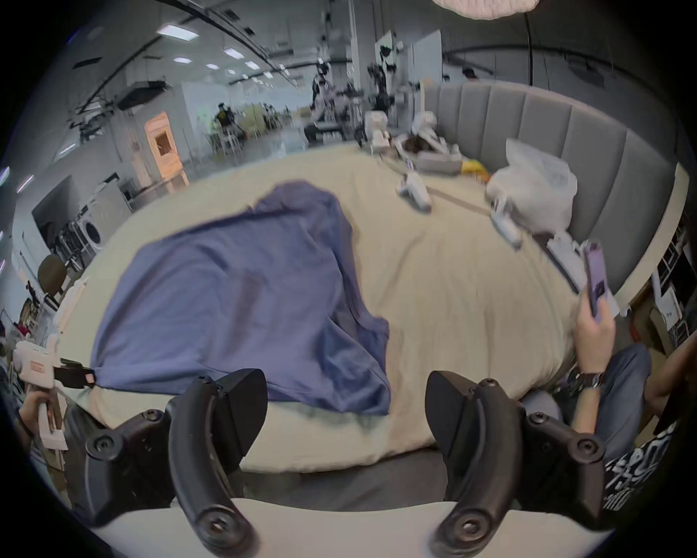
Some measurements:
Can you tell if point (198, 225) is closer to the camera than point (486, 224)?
no

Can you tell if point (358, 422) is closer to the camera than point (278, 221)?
yes

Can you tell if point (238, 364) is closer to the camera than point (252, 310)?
yes

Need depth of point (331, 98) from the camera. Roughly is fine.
That's 2842 millimeters.

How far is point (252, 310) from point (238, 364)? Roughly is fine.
Straight line: 77 millimeters.

